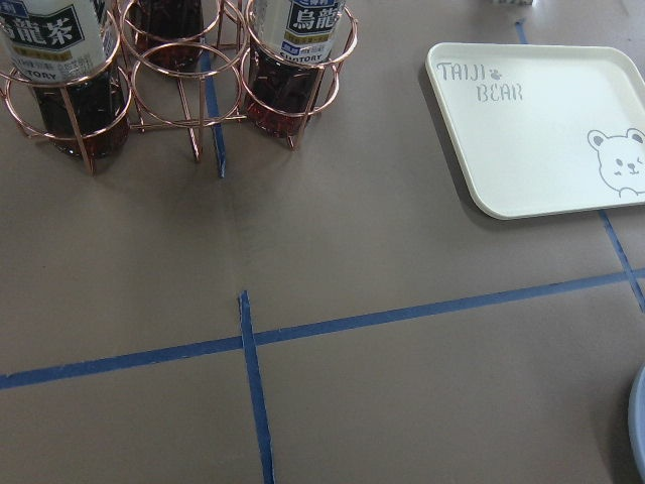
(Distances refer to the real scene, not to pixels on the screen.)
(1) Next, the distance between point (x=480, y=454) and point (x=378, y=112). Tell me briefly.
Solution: Looks like 33.4 centimetres.
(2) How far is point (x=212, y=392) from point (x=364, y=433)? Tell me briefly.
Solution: About 12.1 centimetres.
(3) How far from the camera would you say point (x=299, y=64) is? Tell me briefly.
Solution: Somewhere near 36.5 centimetres.
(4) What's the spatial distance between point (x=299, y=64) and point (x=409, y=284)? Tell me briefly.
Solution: Around 20.9 centimetres, point to point.
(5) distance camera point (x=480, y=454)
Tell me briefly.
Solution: The camera is 37.9 centimetres from point (x=480, y=454).
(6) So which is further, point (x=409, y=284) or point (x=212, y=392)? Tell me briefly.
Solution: Point (x=409, y=284), it's more distant.
